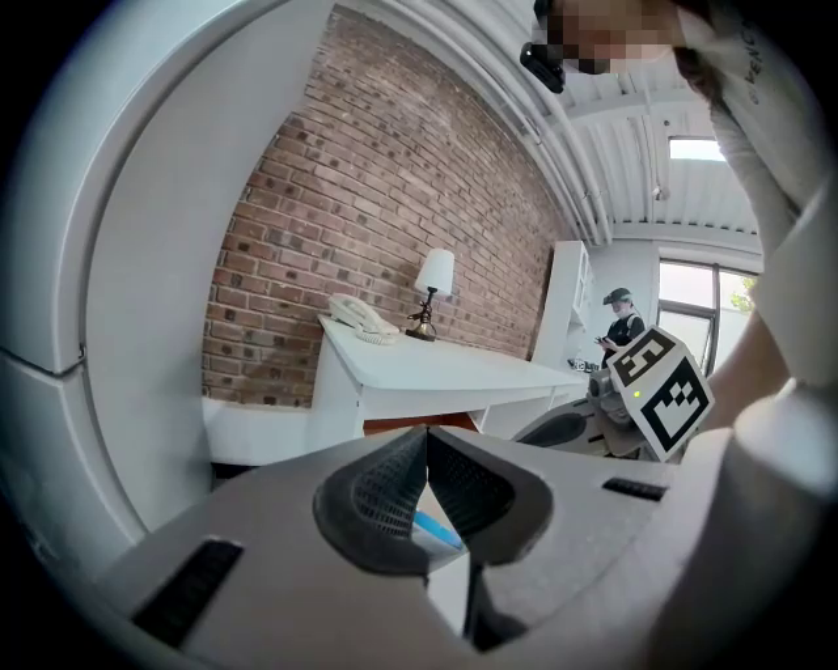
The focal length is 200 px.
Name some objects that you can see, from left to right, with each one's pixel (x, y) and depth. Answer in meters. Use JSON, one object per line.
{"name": "white desk", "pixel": [359, 381], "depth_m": 0.210}
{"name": "white telephone", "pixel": [368, 326], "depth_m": 0.533}
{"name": "white table lamp", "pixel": [436, 274], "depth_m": 0.752}
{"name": "white shelf cabinet", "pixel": [563, 327], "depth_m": 1.429}

